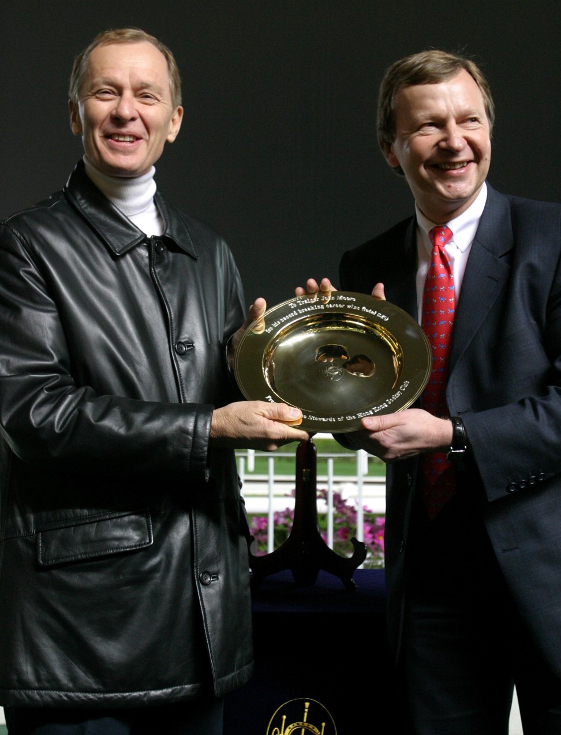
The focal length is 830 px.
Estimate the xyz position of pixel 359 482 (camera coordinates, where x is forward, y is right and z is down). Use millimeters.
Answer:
(4352, 411, 603)

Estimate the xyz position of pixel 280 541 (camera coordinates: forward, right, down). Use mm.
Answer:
(5148, -2, 1074)

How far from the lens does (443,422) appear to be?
1.59m

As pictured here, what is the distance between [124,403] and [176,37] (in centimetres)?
416

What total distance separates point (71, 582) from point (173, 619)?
0.64 ft

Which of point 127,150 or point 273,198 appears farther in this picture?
point 273,198

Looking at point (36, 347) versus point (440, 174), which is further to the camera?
point (440, 174)

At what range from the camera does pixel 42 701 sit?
4.68 feet

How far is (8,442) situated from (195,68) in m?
4.16

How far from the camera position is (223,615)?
1.54 m

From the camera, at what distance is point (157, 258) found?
1.62m

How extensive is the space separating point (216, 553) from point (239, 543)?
3.2 inches

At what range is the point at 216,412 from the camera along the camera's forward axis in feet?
4.95

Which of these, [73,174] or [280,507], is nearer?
[73,174]

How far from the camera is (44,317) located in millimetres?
1501

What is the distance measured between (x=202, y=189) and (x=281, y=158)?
540 mm

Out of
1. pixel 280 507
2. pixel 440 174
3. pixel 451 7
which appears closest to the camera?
pixel 440 174

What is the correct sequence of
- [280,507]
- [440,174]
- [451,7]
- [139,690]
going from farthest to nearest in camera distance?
[280,507]
[451,7]
[440,174]
[139,690]

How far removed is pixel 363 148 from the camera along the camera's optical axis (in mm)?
5254

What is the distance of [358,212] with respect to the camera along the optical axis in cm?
527

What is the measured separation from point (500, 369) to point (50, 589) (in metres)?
0.94

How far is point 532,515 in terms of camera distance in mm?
1606

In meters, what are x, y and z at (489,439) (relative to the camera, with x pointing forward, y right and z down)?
(1.58, 0.39, 0.14)
